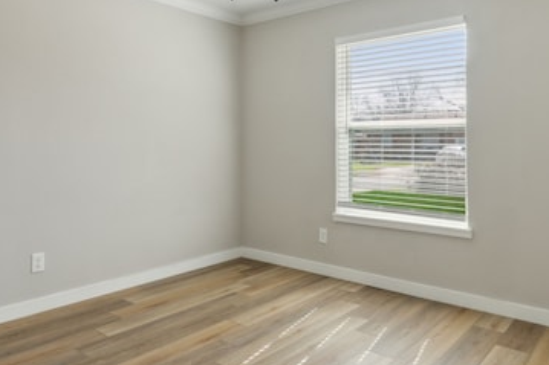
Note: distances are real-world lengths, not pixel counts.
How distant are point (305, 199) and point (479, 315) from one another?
5.76 ft

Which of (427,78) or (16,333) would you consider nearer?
(16,333)

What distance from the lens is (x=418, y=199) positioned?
3.61 meters

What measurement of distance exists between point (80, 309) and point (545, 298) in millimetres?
3247

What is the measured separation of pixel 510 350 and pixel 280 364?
4.41 feet

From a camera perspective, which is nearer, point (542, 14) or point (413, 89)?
point (542, 14)

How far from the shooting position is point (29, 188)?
3.15 m

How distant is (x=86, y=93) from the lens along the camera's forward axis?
11.2 feet

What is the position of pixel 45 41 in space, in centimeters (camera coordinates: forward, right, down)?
(314, -165, -102)

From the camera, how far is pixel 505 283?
10.3ft

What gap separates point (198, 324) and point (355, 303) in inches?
47.2

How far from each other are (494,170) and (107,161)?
296 centimetres

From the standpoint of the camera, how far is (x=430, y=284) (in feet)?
11.5

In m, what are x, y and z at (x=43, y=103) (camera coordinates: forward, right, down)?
(3.16, -1.66, -0.58)

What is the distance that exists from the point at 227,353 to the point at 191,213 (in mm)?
1861

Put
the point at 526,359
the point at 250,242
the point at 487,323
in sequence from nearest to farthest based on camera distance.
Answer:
1. the point at 526,359
2. the point at 487,323
3. the point at 250,242

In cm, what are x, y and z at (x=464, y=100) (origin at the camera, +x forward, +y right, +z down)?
(327, 142, -62)

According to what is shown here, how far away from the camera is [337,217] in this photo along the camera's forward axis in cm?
402

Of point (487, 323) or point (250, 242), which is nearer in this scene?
point (487, 323)

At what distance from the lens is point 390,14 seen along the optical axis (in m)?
3.58

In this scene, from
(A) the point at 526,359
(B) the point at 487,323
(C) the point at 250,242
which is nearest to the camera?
(A) the point at 526,359

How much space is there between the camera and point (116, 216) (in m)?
3.69

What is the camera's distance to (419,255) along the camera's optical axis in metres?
3.54
